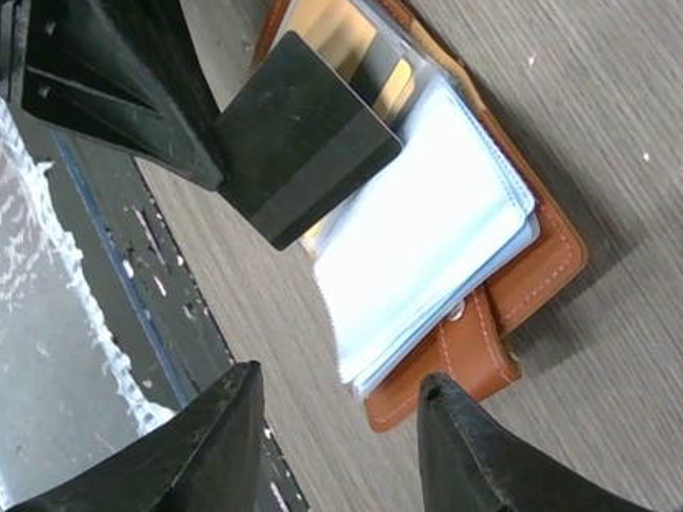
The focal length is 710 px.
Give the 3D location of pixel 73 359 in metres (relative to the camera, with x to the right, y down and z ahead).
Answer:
(-0.188, 0.073, 0.497)

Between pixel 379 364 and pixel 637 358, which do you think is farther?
pixel 379 364

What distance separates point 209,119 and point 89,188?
0.19 meters

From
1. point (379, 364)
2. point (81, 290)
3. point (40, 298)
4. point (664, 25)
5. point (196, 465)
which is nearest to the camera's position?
point (196, 465)

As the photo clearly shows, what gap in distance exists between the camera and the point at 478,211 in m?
0.21

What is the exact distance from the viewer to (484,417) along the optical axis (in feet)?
0.36

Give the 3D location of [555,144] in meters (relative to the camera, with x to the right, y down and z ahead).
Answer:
(0.063, -0.033, 0.212)

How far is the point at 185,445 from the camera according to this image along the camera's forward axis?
0.10 meters

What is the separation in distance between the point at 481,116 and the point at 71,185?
11.91 inches

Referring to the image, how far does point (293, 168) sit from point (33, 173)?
11.20 inches

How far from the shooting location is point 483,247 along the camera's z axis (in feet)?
0.68

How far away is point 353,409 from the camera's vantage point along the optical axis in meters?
0.30

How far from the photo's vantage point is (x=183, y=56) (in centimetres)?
26.0

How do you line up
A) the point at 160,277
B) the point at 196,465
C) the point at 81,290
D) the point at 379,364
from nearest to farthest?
the point at 196,465 < the point at 379,364 < the point at 160,277 < the point at 81,290

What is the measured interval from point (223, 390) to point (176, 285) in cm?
26.7

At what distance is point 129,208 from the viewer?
0.41 m

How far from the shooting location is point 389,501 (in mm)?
298

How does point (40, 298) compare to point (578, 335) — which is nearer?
point (578, 335)

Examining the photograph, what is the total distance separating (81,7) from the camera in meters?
0.24

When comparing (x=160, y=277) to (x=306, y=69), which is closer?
(x=306, y=69)

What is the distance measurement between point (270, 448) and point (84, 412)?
214 millimetres

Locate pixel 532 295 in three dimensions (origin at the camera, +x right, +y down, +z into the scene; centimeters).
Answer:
(5.4, 1.1, 20.2)

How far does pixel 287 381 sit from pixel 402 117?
0.15 meters
